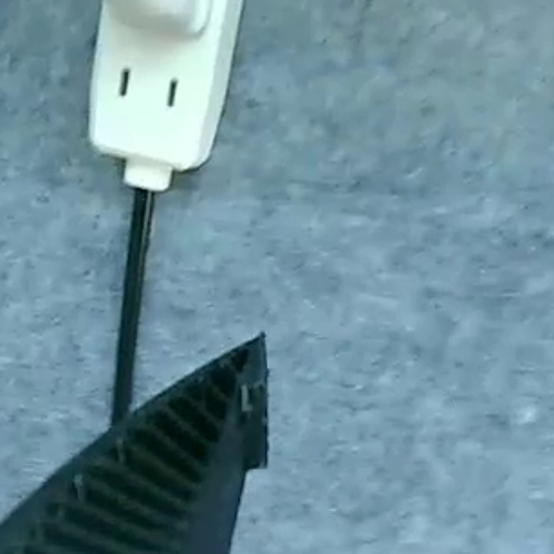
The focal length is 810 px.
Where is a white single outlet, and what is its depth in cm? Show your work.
Pixel: (156, 89)
Edges: (94, 60), (228, 83)
Size in the image = √((228 − 94)² + (83 − 60)²) = 136 px
True size ≈ 3.2 cm
Depth = focal length × true size / size in the image = 810 × 3.2 / 136 = 19.1 cm
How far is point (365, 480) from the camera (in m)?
0.225
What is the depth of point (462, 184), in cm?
20.5
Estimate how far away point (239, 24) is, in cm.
20.2
